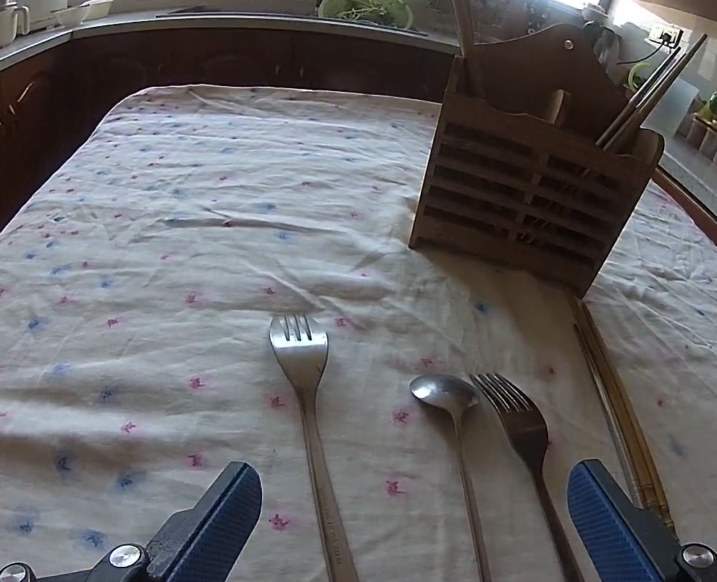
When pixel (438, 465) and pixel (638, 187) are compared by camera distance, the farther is pixel (638, 187).
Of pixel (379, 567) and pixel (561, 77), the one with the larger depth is pixel (561, 77).
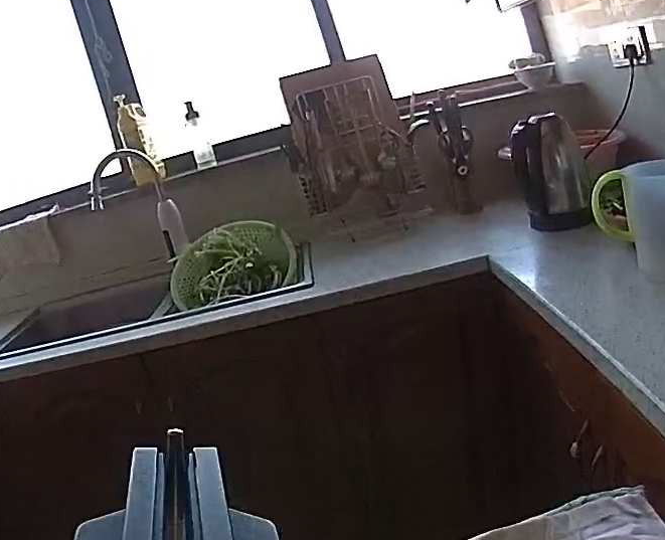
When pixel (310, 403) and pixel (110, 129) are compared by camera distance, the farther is pixel (110, 129).
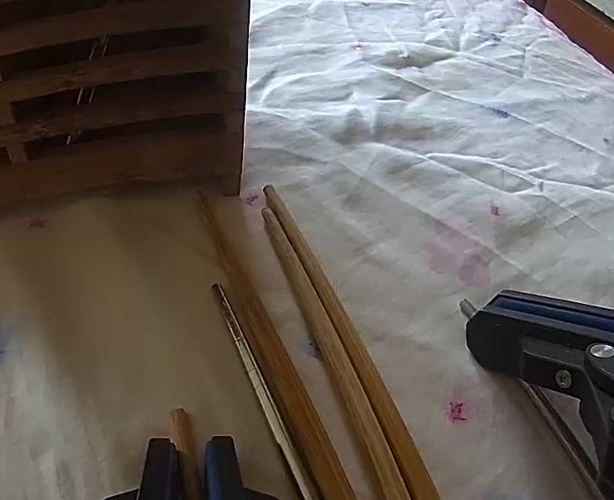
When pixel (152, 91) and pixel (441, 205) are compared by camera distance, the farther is pixel (441, 205).
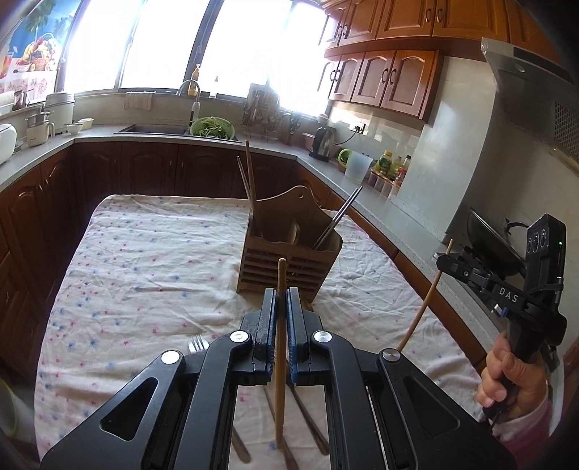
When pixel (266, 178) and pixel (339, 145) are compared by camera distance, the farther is pixel (339, 145).
